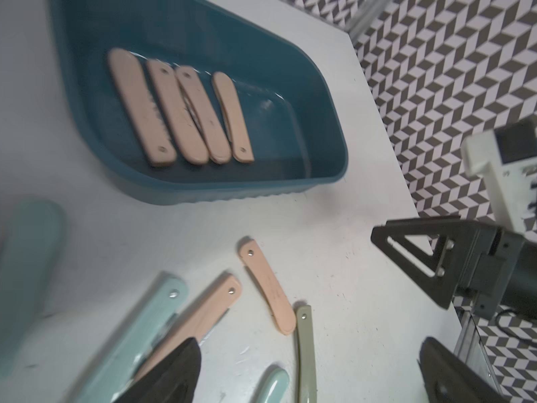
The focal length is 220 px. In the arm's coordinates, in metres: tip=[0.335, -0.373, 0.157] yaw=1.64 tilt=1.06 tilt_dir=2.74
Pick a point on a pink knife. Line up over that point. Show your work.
Pink knife: pixel (199, 319)
Spot straight below the gripper: (203, 333)
Offset right in the picture ≈ -0.005 m
Offset up in the picture ≈ 0.010 m
Picture right, in the arm's axes = (cos(yaw), sin(yaw)) = (cos(1.64), sin(1.64)) = (-0.069, 0.998)
Picture up, in the arm's axes = (-sin(yaw), cos(yaw)) = (-0.998, -0.069)
Move = offset right · picture right + offset up · picture up = -0.005 · (-0.069, 0.998) + 0.010 · (-0.998, -0.069) = (-0.010, -0.006) m
Target = tip + move = (0.335, -0.373) + (-0.010, -0.006) = (0.325, -0.379) m
Length of the move = √((-0.010)² + (-0.006)²) = 0.012 m
Lined up to begin with (within 0.02 m)? 0.012 < 0.02, so yes
